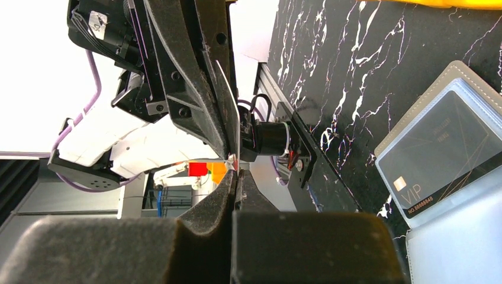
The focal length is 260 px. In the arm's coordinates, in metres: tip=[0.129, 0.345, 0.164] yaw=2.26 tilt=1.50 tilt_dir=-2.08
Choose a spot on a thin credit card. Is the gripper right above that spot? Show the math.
Thin credit card: at (447, 152)
Where the gripper would land: (431, 181)
Gap right in the image ≈ 0.016 m
Gap up in the image ≈ 0.016 m
Image right, in the arm's axes = (cos(yaw), sin(yaw)) = (cos(2.26), sin(2.26)) = (-0.636, 0.772)
Image up, in the arm's axes = (-sin(yaw), cos(yaw)) = (-0.772, -0.636)
Move = gap right × image right + gap up × image up = 0.016 × (-0.636, 0.772) + 0.016 × (-0.772, -0.636) = (-0.023, 0.002) m
Target = tip + move = (0.129, 0.345) + (-0.023, 0.002) = (0.106, 0.347) m
Length of the move = √((-0.023)² + 0.002²) = 0.023 m
Lined up (within 0.02 m)? 0.023 ≥ 0.02, so no
